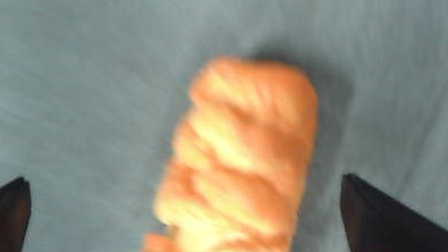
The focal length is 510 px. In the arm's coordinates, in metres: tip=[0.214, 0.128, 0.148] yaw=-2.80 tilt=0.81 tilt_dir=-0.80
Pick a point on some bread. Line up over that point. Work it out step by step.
Bread: pixel (236, 191)
Going straight down, the gripper lands at: (270, 216)
Error right in the picture ~ -0.012 m
Error up in the picture ~ 0.009 m
Picture right, in the arm's axes = (cos(yaw), sin(yaw)) = (cos(-2.80), sin(-2.80)) = (-0.942, -0.335)
Picture up, in the arm's axes = (-sin(yaw), cos(yaw)) = (0.335, -0.942)
Move = error right * picture right + error up * picture up = -0.012 * (-0.942, -0.335) + 0.009 * (0.335, -0.942) = (0.014, -0.004) m
Goal = tip + move = (0.214, 0.128) + (0.014, -0.004) = (0.228, 0.124) m
Distance to move = sqrt(0.014**2 + (-0.004)**2) = 0.015 m
Lined up before moving (within 0.02 m)? 0.015 < 0.02, so yes
